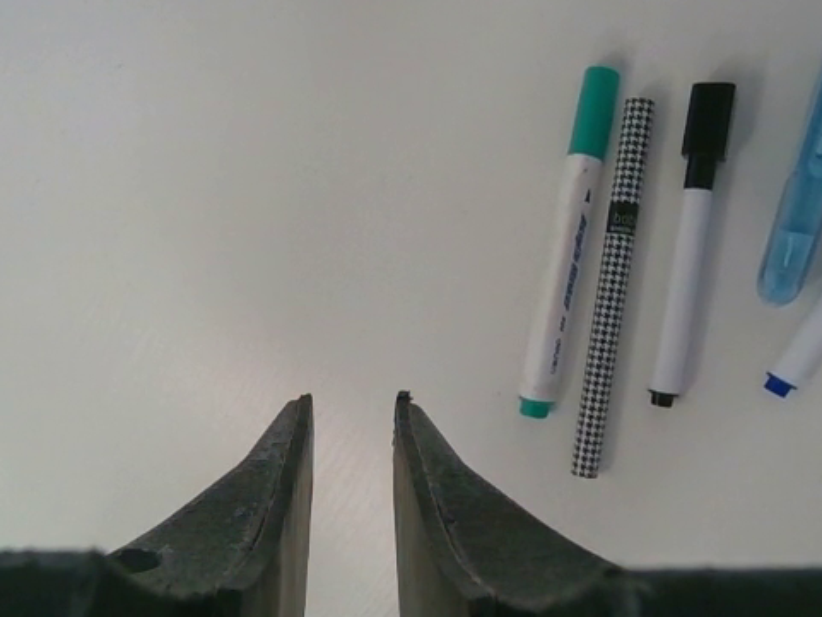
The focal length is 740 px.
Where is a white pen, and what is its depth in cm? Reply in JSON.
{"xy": [710, 106], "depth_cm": 23.1}
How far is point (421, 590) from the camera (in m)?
0.088
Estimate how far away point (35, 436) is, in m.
0.399
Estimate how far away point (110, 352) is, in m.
0.371
